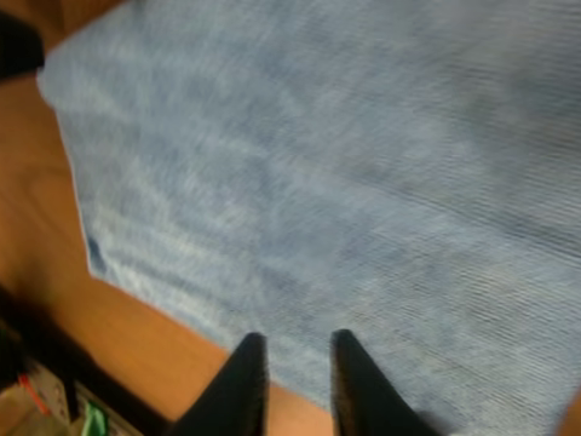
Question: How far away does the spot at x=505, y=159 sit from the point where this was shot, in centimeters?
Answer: 13.6

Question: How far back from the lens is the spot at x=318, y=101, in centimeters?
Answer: 16.3

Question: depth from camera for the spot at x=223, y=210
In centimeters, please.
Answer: 21.3

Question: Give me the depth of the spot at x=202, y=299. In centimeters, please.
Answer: 25.1

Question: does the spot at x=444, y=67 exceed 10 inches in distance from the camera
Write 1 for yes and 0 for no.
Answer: 0

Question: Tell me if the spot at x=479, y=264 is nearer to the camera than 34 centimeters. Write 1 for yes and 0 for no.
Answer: 1

